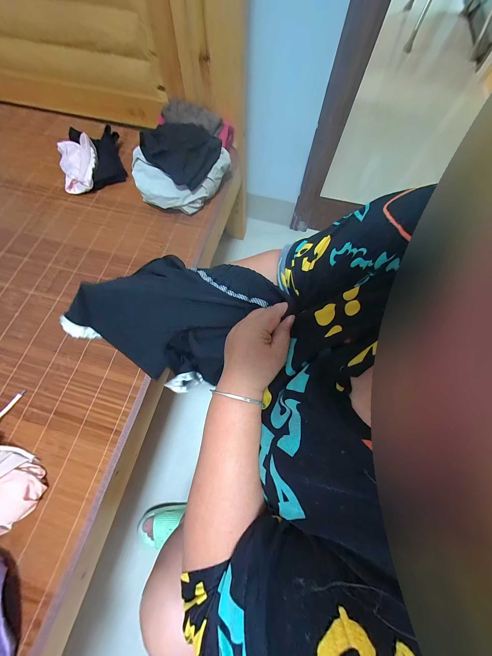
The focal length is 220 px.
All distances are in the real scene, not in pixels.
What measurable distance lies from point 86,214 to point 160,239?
22.6cm

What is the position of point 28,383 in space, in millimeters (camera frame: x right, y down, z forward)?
(-426, 109, 425)

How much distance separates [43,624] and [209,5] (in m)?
1.086

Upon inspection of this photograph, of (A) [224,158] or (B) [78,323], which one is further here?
(A) [224,158]

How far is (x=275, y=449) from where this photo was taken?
8.50 inches

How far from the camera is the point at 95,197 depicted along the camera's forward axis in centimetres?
59.2

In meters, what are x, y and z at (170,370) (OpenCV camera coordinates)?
(-0.143, 0.081, 0.411)

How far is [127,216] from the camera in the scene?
56.4 centimetres

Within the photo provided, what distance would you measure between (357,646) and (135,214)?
729mm

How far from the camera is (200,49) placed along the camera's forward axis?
50.0cm

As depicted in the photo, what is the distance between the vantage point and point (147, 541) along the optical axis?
24.40 inches

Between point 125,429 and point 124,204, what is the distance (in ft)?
1.846

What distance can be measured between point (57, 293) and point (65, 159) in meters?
0.403

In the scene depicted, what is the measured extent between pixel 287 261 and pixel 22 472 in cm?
54.8

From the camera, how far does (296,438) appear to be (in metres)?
0.206

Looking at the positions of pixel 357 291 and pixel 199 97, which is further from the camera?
pixel 199 97

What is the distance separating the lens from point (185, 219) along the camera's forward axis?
0.543 metres

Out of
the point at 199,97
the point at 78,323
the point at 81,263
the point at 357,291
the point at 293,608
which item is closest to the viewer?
the point at 293,608

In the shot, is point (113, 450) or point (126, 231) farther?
point (126, 231)

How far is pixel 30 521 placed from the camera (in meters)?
0.346

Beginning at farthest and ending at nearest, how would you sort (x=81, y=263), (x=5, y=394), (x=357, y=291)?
(x=81, y=263)
(x=5, y=394)
(x=357, y=291)

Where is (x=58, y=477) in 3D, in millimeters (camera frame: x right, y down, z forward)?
(-317, 252, 366)

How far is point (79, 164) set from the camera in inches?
22.73
